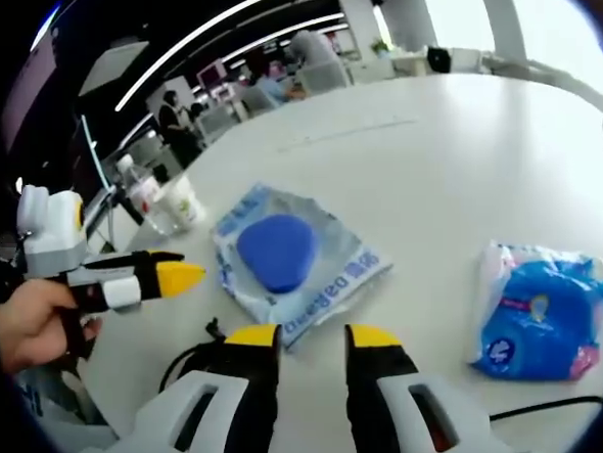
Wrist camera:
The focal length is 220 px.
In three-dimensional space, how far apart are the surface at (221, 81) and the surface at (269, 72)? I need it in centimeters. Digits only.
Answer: 76.6
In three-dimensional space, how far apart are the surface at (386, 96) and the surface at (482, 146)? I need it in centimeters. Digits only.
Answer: 40.0
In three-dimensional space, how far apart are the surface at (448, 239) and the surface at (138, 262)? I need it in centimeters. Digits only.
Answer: 29.7
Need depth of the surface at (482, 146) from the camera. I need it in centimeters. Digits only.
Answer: 21.9
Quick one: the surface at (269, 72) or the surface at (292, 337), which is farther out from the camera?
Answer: surface at (269, 72)
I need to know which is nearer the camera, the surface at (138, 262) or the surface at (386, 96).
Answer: surface at (138, 262)
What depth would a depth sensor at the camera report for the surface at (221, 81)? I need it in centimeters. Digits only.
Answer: 266.0
